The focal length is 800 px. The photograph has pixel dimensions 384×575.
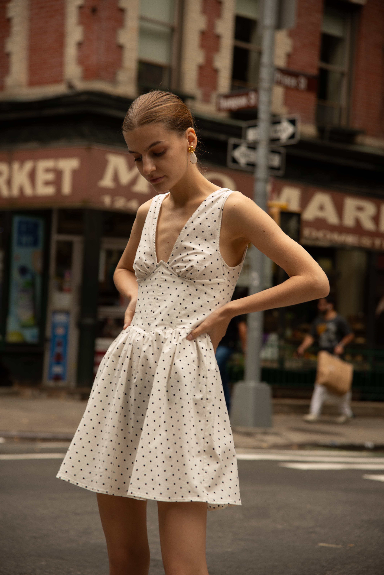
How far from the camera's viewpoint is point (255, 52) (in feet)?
49.9

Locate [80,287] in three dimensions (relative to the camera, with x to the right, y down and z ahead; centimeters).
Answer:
(-187, 0, 1345)

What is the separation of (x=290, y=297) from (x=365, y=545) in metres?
3.02

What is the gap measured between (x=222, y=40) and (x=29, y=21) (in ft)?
11.3

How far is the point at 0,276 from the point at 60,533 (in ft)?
30.3

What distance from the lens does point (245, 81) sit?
15.1 metres

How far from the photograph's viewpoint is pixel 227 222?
2705mm

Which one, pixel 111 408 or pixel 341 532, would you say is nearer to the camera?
pixel 111 408

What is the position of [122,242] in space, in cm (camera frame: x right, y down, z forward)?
(-122, -78, 1402)

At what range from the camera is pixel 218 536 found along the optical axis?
5.23m

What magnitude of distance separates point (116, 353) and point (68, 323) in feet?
37.7

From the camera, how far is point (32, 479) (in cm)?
676

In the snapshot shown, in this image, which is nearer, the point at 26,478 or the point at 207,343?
the point at 207,343

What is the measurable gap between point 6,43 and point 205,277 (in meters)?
12.5

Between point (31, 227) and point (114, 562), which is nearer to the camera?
point (114, 562)

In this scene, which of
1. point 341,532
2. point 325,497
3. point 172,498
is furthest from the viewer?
point 325,497

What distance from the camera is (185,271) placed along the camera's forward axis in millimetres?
2678

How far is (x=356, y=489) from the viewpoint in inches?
278

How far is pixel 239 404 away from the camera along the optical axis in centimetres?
1125

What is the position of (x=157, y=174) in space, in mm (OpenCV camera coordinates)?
(-115, -370, 2635)

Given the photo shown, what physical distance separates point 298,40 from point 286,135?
5.44 m

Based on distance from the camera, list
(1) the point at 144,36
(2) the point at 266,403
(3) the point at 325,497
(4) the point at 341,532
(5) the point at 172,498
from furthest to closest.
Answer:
(1) the point at 144,36, (2) the point at 266,403, (3) the point at 325,497, (4) the point at 341,532, (5) the point at 172,498

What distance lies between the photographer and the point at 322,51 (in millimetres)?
16297
